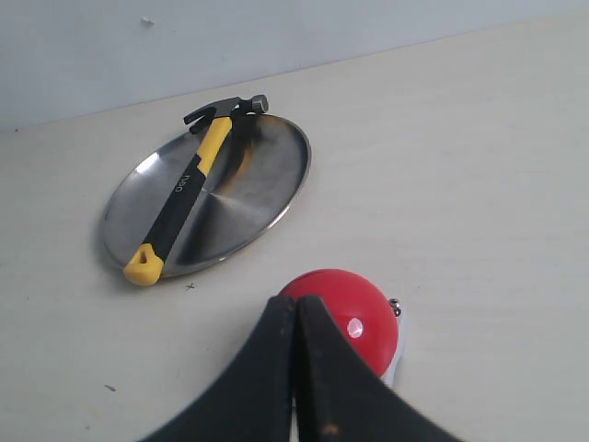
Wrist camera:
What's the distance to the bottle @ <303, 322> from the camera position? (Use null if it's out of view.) null
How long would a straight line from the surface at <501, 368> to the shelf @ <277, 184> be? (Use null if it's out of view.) null
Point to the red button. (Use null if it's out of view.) <355, 317>
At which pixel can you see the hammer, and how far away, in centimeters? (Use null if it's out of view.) <189, 184>, 47.0 centimetres
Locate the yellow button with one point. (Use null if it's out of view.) null
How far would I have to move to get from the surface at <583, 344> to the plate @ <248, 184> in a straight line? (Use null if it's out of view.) 33.9 centimetres
